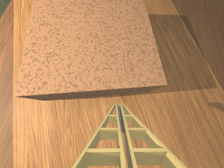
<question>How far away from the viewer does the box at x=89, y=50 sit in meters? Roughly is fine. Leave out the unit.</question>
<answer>0.13</answer>
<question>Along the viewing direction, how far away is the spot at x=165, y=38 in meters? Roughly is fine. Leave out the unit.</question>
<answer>0.24</answer>
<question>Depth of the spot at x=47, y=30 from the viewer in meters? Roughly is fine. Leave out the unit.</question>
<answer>0.14</answer>
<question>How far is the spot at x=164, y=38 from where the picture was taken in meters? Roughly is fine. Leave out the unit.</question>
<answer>0.24</answer>
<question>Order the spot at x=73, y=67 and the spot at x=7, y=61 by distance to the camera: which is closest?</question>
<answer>spot at x=73, y=67</answer>
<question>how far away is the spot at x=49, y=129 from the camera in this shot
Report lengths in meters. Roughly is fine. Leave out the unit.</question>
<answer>0.15</answer>
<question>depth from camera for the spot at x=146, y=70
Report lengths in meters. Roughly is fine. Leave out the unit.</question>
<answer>0.14</answer>
